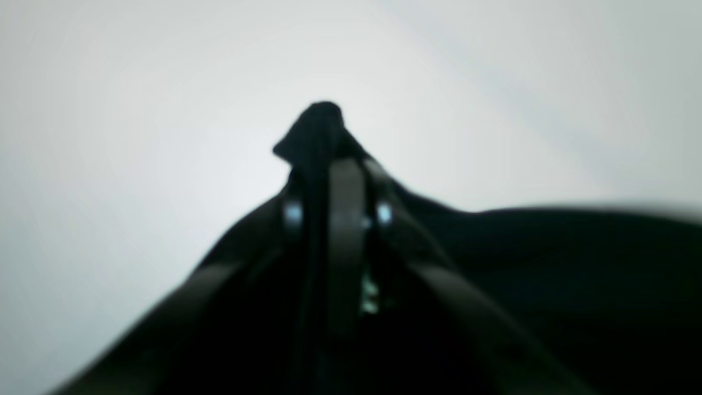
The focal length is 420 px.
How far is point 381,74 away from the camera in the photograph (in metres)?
0.185

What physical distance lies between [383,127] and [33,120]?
136 mm

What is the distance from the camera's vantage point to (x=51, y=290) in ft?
0.442

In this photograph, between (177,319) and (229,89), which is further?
(229,89)

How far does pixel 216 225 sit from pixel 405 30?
0.121 meters

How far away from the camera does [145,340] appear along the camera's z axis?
61 mm

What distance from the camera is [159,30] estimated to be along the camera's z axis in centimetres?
17.8

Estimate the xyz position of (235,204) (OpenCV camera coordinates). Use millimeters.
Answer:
(-43, 3, 155)

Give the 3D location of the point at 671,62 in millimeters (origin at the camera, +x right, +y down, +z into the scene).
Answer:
(150, -63, 209)

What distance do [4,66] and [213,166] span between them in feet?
0.312

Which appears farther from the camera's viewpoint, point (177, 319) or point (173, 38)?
point (173, 38)

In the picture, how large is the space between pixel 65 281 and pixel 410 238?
11.8 cm

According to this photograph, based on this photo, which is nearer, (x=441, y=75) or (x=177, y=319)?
(x=177, y=319)

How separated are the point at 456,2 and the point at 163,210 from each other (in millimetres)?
162

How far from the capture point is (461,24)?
201mm

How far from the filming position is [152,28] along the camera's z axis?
0.582 ft

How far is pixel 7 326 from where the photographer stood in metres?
0.129

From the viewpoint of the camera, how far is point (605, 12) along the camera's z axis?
0.706ft

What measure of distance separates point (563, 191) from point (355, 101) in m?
0.091

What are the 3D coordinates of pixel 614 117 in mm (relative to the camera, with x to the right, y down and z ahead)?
(115, -35, 193)

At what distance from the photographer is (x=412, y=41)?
0.194 meters
